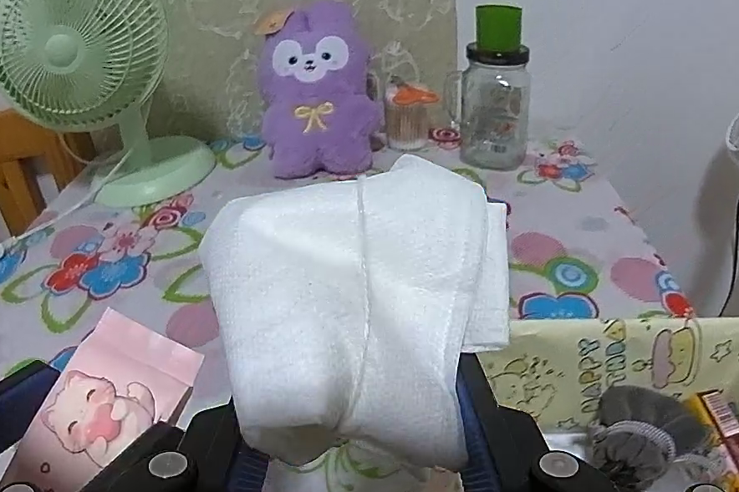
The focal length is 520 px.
- If a caption for this image read 'the green fan is on the left, the purple plush toy is on the right', would the caption contain an error? Format: JSON
- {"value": "no"}
- To tow the yellow cartoon-print box near (554, 372) toward the nearer side edge of the picture, do you pull it right? Format: JSON
- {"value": "yes"}
- A speaker who always confuses left and right asks for 'the right one' of the green fan and the purple plush toy in this picture. Which do they actually want, the green fan or the purple plush toy? Format: JSON
- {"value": "the green fan"}
- If a lid made to fit the white cloth near (349, 292) were put over the purple plush toy, would it be too small? Format: JSON
- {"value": "yes"}
- If a robot planned a grasp for the purple plush toy assuming it was the size of the white cloth near (349, 292), would it underestimate or overestimate the object's width? Format: JSON
- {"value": "underestimate"}
